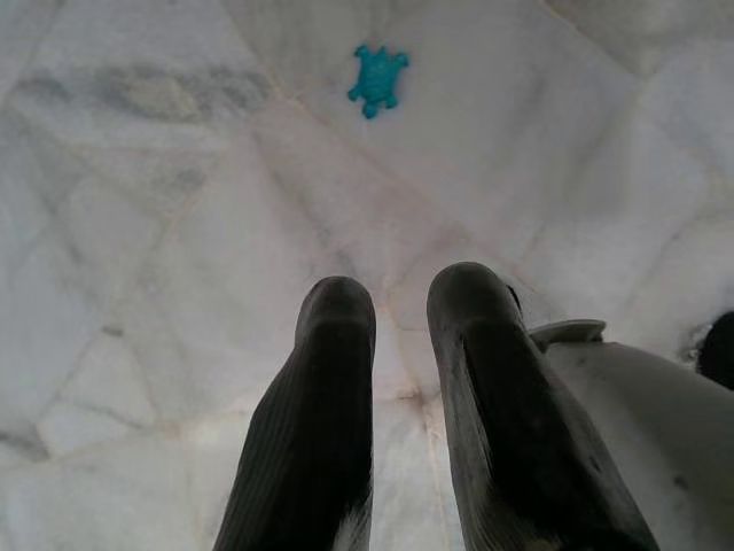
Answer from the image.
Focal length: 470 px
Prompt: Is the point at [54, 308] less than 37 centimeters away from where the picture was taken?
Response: Nope

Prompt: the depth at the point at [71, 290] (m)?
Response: 0.695 meters

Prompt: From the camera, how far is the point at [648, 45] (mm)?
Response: 580 millimeters

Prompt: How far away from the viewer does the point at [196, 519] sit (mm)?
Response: 701 millimeters

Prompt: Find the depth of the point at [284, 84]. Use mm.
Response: 628 millimeters

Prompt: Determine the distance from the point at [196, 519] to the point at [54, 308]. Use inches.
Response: 15.0 inches

